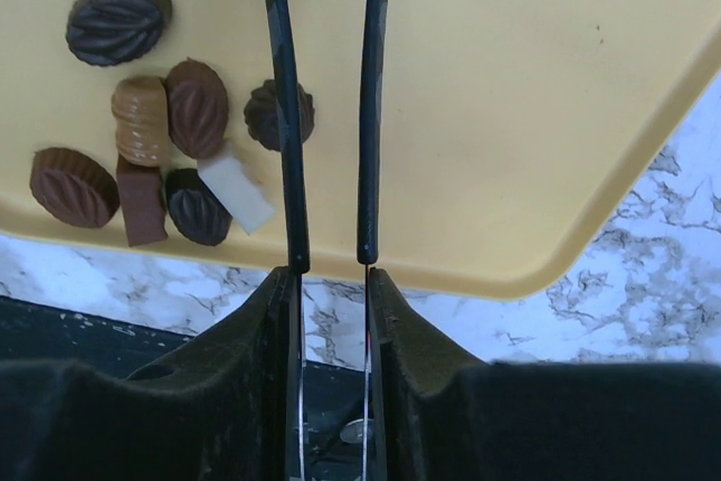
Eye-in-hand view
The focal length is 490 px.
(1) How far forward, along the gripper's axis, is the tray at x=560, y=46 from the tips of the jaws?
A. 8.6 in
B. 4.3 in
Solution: B
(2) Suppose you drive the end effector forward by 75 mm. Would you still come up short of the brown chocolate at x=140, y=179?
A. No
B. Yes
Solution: A
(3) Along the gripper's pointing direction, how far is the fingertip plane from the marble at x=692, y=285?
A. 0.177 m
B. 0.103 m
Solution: B
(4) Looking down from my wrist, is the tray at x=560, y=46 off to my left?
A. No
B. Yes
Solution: A
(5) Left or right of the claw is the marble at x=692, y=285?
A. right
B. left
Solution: A
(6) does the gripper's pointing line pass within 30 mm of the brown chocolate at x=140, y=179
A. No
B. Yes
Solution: A
